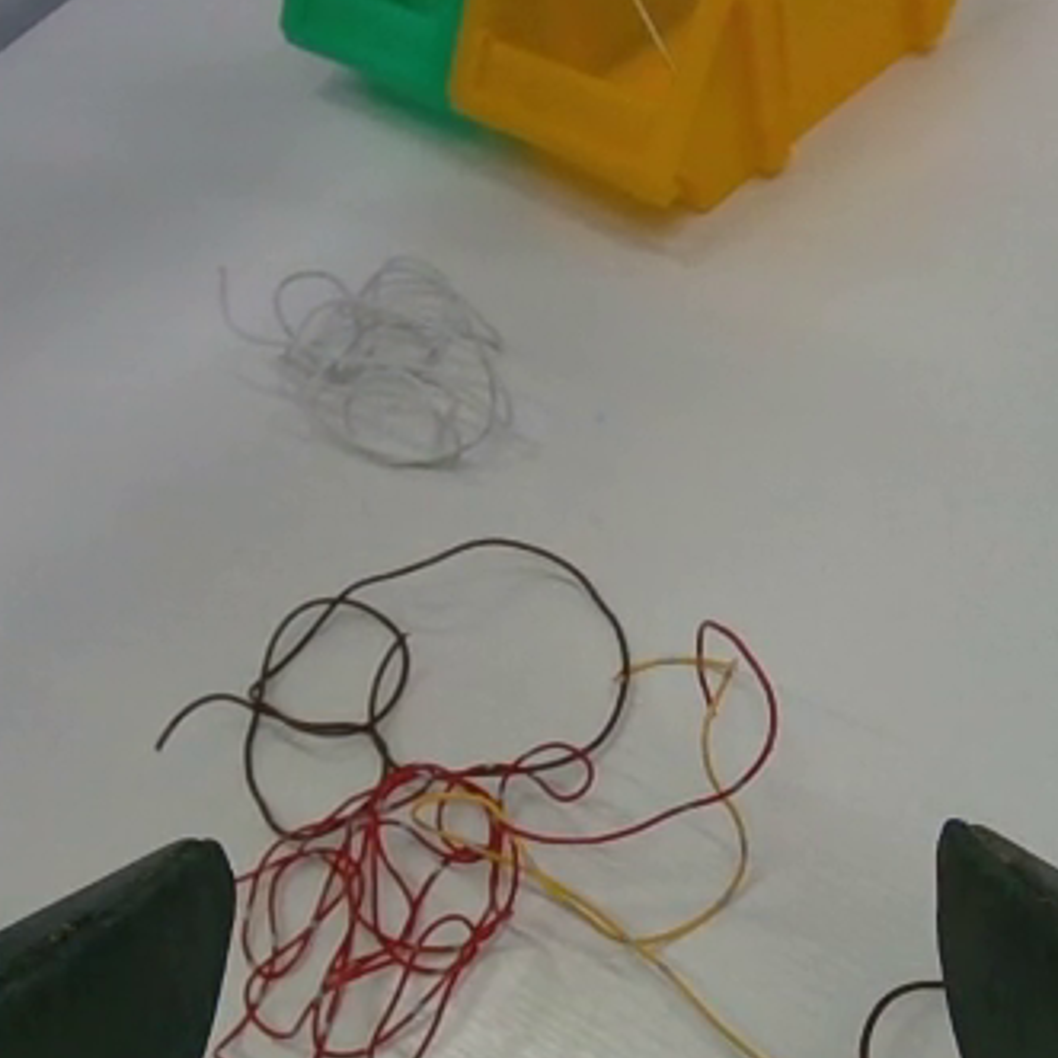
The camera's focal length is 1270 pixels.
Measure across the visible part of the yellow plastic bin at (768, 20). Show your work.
True span ≈ 16.2 cm
Opposite edges: (455, 67), (886, 67)
Span in pixels = 886 - 455 = 431 px
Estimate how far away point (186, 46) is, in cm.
62.0
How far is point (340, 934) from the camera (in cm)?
32.2
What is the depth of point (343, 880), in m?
0.331
